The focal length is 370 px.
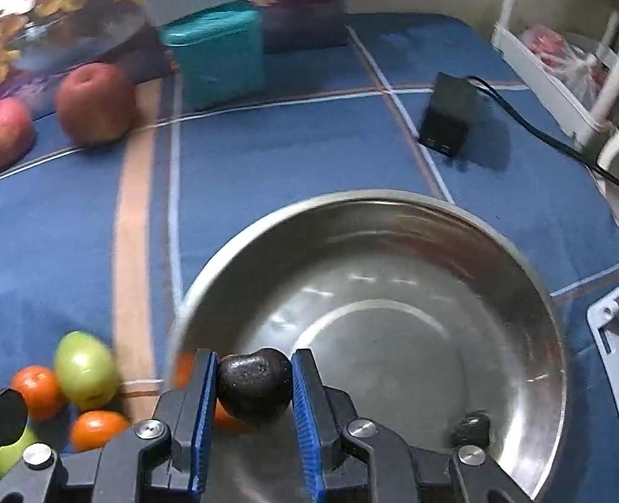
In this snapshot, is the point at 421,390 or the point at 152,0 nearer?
the point at 421,390

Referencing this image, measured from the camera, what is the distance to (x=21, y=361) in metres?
0.20

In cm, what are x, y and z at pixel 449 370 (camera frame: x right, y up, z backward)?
(8.7, -7.0, -20.5)

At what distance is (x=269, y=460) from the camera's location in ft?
0.59

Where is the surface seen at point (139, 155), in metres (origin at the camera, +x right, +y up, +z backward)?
(-0.140, 0.083, -0.279)

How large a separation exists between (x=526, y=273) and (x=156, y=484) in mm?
220

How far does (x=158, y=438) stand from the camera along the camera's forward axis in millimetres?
68

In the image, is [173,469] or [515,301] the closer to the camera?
[173,469]

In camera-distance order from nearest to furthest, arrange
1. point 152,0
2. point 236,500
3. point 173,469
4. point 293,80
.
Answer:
1. point 173,469
2. point 236,500
3. point 152,0
4. point 293,80

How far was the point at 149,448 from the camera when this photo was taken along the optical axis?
0.07 metres

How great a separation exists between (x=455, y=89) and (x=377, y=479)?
296 mm

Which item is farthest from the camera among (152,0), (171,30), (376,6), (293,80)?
(376,6)

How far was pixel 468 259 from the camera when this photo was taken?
223 mm

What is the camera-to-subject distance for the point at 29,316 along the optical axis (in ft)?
0.69

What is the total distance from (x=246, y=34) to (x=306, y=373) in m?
0.27

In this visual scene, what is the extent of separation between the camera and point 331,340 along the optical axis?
0.21 metres

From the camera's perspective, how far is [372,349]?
0.695ft

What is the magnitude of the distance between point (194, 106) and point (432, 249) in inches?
9.30

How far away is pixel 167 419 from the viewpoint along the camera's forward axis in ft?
0.25

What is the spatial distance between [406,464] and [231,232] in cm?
20.0

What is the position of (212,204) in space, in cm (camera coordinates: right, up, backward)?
(-6.9, 3.4, -25.4)

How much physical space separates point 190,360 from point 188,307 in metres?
0.03

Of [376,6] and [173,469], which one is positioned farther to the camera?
[376,6]
